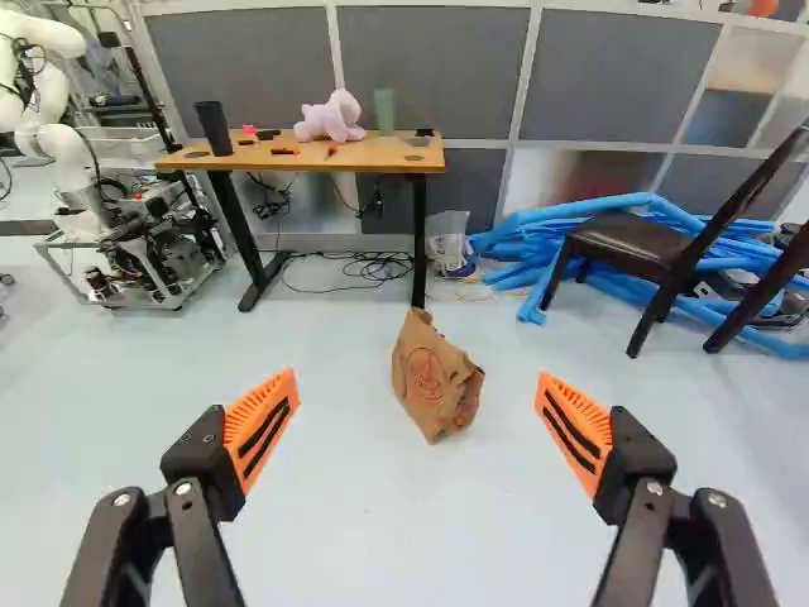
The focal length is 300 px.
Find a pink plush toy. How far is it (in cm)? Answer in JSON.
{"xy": [330, 116], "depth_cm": 120.4}
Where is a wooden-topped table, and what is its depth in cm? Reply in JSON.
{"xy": [305, 158], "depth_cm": 110.8}
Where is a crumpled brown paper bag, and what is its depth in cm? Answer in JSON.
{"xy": [432, 380], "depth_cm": 99.8}
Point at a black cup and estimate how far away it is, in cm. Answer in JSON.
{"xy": [215, 127], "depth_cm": 107.9}
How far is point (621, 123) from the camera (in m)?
1.472
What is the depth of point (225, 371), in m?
1.255
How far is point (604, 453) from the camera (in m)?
0.118
